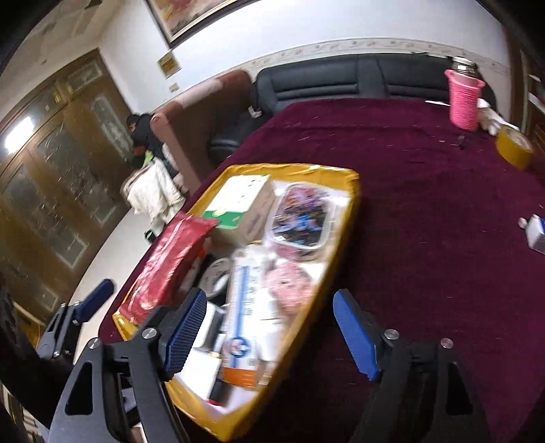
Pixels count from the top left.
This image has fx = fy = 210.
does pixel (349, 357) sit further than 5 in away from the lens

Yes

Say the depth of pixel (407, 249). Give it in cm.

I'd say 19.7 cm.

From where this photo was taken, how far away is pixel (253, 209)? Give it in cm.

Looks like 26.3 cm.

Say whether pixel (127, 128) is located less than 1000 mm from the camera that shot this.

No

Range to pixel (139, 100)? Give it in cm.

Pixel (139, 100) sits about 212.7 cm away.

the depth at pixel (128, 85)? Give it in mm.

1913 mm, roughly.

